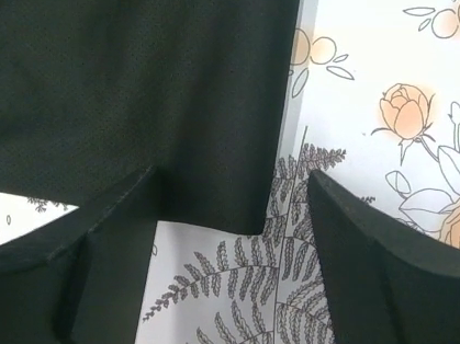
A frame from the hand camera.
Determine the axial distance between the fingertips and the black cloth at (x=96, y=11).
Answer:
About 4.8 cm.
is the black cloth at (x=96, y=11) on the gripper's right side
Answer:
Nope.
